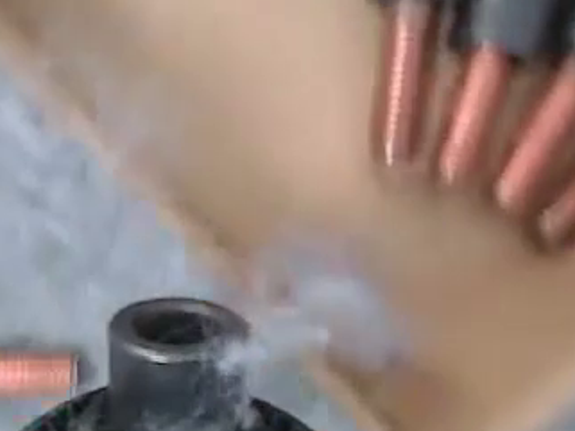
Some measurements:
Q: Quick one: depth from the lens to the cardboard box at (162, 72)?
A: 16.2 cm
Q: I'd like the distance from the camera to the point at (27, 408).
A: 16.2 cm
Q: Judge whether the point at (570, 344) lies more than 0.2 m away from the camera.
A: no
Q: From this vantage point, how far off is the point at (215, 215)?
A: 16.4 cm
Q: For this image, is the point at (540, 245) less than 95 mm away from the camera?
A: no
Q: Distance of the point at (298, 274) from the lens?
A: 16.5 cm
